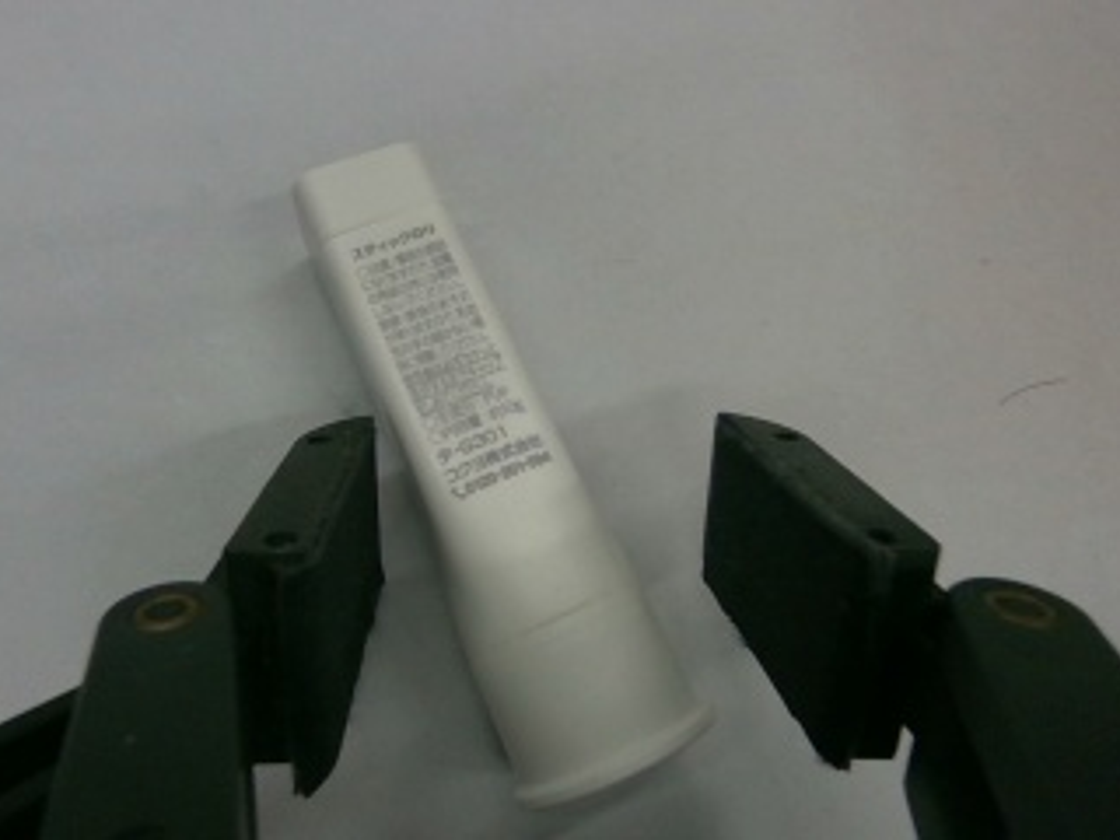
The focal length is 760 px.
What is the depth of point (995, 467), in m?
0.124
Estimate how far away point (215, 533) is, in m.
0.108
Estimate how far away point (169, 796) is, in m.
0.046
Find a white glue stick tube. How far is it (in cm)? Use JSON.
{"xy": [596, 708], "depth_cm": 8.3}
